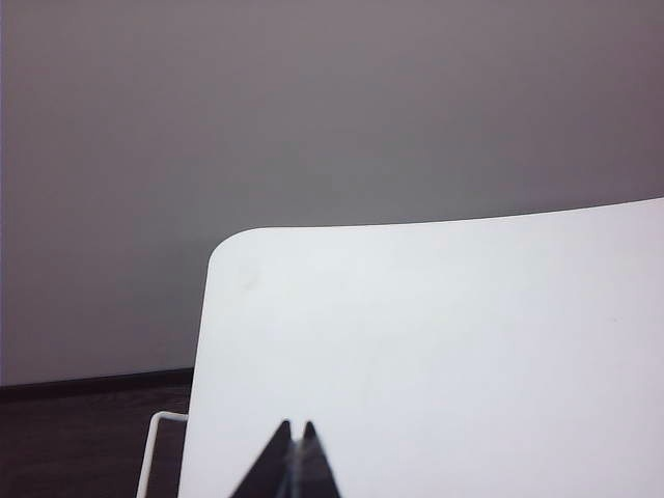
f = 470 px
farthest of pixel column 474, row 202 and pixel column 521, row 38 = pixel column 474, row 202
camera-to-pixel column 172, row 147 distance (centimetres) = 75.6
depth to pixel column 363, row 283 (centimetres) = 40.8
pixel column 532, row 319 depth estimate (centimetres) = 36.8
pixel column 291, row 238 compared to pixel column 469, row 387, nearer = pixel column 469, row 387
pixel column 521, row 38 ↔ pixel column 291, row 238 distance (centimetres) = 48.9
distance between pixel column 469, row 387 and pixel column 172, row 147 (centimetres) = 61.8
